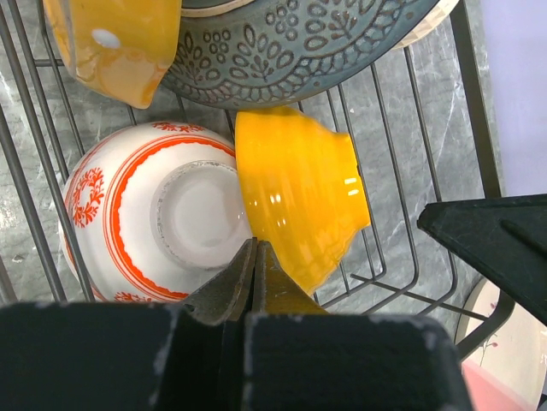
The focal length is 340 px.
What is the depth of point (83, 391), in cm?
2.9
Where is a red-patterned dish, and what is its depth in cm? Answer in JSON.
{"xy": [145, 210], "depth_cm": 13.3}
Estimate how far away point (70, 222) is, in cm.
14.2
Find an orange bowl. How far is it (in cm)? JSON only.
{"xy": [299, 201], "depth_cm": 15.7}
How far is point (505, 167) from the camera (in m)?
0.484
